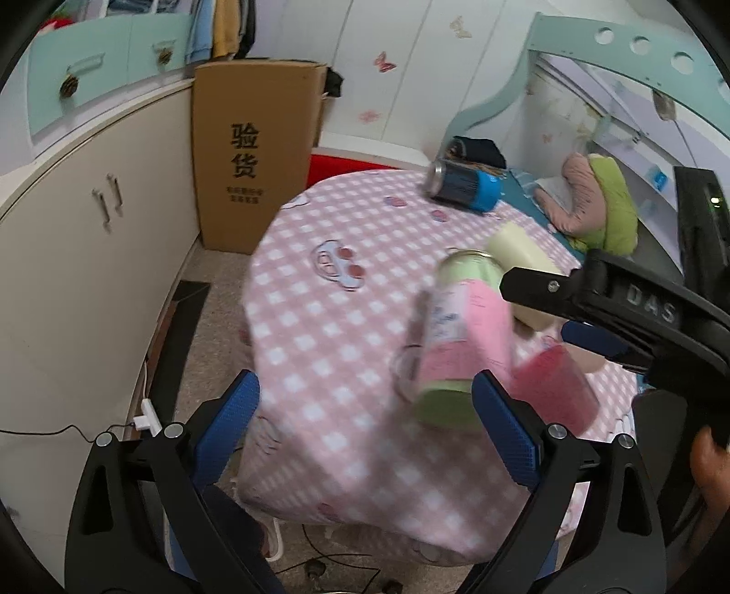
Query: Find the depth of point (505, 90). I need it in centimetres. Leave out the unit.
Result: 122.5
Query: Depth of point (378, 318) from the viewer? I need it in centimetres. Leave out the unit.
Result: 23.7
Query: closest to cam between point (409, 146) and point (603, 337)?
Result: point (603, 337)
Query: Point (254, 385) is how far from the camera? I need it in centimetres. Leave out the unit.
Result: 10.7
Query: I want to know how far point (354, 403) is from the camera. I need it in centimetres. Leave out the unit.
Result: 18.1
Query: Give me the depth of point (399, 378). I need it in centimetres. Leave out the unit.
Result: 20.3
